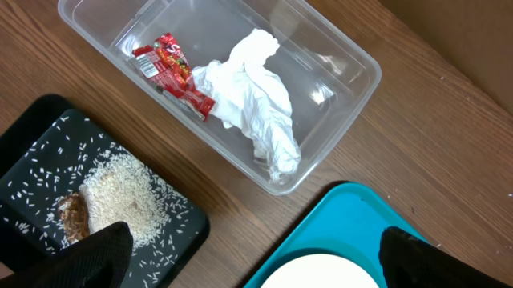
the red wrapper left/right of gripper: left
vertical aim offset for the red wrapper, gripper frame: up by 0.5 inches
gripper advance to level with the red wrapper: 11.3 inches
